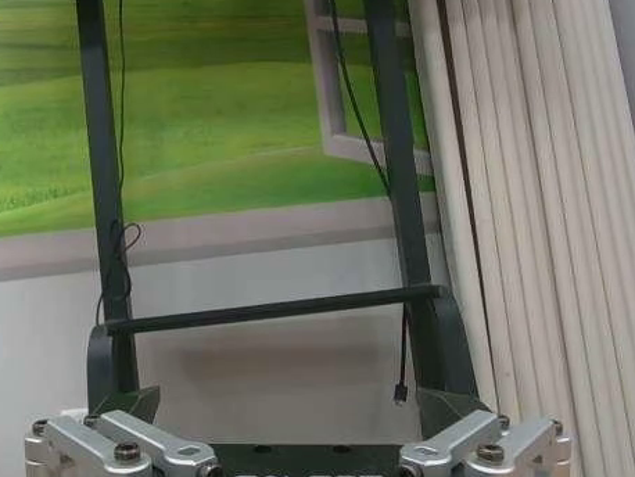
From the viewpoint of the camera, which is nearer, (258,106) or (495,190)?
(495,190)

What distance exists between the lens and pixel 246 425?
3.298 feet

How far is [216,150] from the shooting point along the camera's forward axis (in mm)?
1065

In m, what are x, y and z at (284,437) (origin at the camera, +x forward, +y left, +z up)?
(1.015, 0.063, -0.382)

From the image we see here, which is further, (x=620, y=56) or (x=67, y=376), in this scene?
(x=620, y=56)

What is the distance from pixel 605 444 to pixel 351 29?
0.91 m

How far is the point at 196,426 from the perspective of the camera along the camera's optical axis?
0.99m

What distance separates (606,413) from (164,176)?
902 millimetres

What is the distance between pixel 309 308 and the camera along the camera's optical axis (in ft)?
2.47

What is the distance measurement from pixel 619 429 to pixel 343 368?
0.48 meters

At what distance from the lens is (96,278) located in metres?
0.99

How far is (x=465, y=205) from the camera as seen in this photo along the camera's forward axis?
1.00 m

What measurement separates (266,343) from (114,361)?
1.112 ft

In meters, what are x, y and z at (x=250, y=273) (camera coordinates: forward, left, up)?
(1.045, 0.132, -0.069)

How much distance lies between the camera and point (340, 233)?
1084 mm

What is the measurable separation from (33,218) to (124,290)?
0.28 meters

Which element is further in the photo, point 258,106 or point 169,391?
point 258,106

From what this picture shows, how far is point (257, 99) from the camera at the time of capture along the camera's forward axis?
109.3 centimetres

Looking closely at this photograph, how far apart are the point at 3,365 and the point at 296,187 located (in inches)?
25.70

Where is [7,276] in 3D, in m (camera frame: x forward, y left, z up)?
(0.967, 0.587, -0.071)

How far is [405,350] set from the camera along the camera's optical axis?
96.0 centimetres
